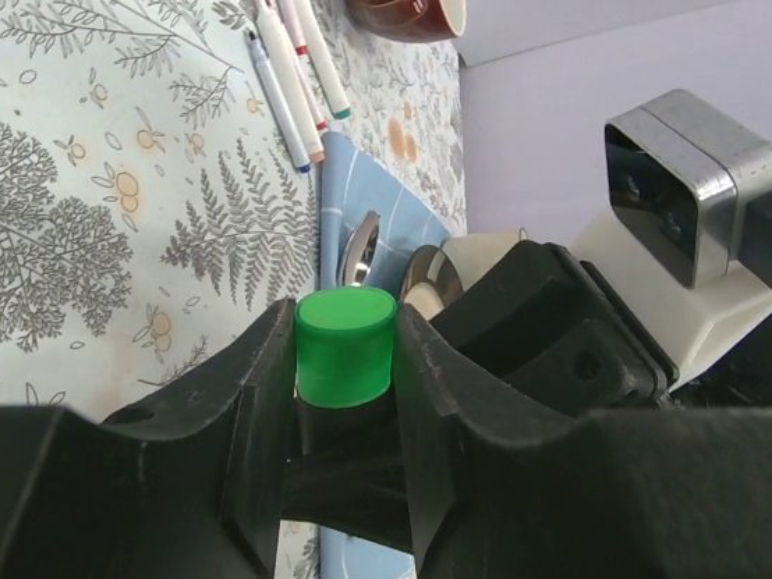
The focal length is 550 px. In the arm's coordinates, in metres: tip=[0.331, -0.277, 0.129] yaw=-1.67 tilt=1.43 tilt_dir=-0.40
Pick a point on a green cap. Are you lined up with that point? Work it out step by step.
Green cap: pixel (342, 322)
Going straight down, the gripper lands at: (68, 343)
Offset right in the picture ≈ -0.015 m, after correcting for the viewing angle (in raw pixels, the point is right of the landing spot)
Offset up in the picture ≈ -0.005 m, after correcting for the viewing angle (in raw pixels, the point is above the landing spot)
Picture right, in the arm's axes = (cos(yaw), sin(yaw)) = (cos(-1.67), sin(-1.67)) = (-0.099, -0.995)
Picture up, in the arm's axes = (-sin(yaw), cos(yaw)) = (0.995, -0.099)
Move = offset right × picture right + offset up × picture up = -0.015 × (-0.099, -0.995) + (-0.005) × (0.995, -0.099) = (-0.003, 0.015) m
New position = tip + move = (0.331, -0.277) + (-0.003, 0.015) = (0.328, -0.262) m
Distance to move = √((-0.003)² + 0.015²) = 0.015 m
Lined up (within 0.02 m)? 0.015 < 0.02, so yes
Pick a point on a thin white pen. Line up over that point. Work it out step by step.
Thin white pen: pixel (271, 85)
Going straight down, the gripper lands at: (68, 343)
Offset right in the picture ≈ 0.088 m
Offset up in the picture ≈ 0.166 m
Picture right, in the arm's axes = (cos(yaw), sin(yaw)) = (cos(-1.67), sin(-1.67)) = (-0.099, -0.995)
Picture up, in the arm's axes = (-sin(yaw), cos(yaw)) = (0.995, -0.099)
Move = offset right × picture right + offset up × picture up = 0.088 × (-0.099, -0.995) + 0.166 × (0.995, -0.099) = (0.156, -0.104) m
New position = tip + move = (0.331, -0.277) + (0.156, -0.104) = (0.487, -0.381) m
Distance to move = √(0.156² + (-0.104)²) = 0.187 m
Lined up before the move (within 0.02 m)? 0.187 ≥ 0.02, so no
